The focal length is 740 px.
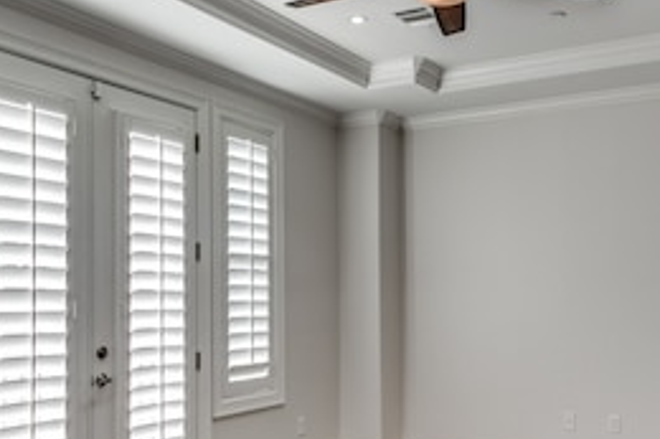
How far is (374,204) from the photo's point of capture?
19.0 ft

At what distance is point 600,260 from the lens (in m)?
5.07

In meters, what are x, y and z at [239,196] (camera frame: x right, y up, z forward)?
(-0.56, 0.13, 5.00)

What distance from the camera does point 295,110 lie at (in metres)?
5.55

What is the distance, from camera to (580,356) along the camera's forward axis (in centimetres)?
509

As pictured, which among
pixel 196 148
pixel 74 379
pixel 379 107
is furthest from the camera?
pixel 379 107

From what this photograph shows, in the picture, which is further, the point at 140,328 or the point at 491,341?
the point at 491,341

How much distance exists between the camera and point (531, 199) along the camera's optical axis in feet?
17.7

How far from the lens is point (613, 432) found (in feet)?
16.1

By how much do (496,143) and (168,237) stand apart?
258 centimetres

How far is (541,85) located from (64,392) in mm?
3486

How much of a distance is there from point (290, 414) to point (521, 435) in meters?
1.72

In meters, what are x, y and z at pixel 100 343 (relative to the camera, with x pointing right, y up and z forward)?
(-1.16, -0.66, 3.96)

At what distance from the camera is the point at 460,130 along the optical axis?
5.79m

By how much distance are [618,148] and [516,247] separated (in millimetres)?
1016

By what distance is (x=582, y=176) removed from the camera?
17.1ft

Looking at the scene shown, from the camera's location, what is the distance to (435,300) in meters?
5.79

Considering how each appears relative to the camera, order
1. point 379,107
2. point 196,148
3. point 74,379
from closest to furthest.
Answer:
point 74,379 → point 196,148 → point 379,107

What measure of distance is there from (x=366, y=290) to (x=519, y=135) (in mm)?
1654

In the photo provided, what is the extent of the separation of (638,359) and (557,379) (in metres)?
0.61

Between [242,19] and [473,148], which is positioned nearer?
[242,19]

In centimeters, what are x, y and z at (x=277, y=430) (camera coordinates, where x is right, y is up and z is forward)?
(-34, -147, 513)

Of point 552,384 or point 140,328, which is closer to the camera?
point 140,328
